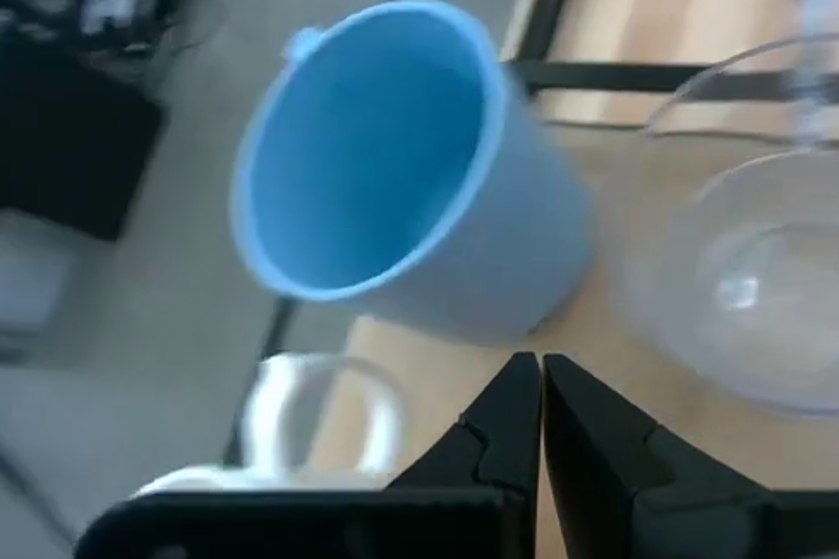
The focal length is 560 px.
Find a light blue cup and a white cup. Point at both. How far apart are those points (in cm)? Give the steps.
Light blue cup: at (424, 251), depth ≈ 12.6 cm
White cup: at (268, 472), depth ≈ 14.6 cm
Gap across the image ≈ 7.2 cm
Depth gap = 14.6 - 12.6 = 2.0 cm
Total distance = √(gap across the image² + depth gap²) = √(7.2² + 2.0²) = 7.5 cm
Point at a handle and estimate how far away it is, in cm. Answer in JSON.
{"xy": [287, 369], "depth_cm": 15.4}
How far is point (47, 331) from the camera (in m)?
2.296
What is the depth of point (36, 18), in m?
2.537
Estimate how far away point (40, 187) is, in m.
2.060
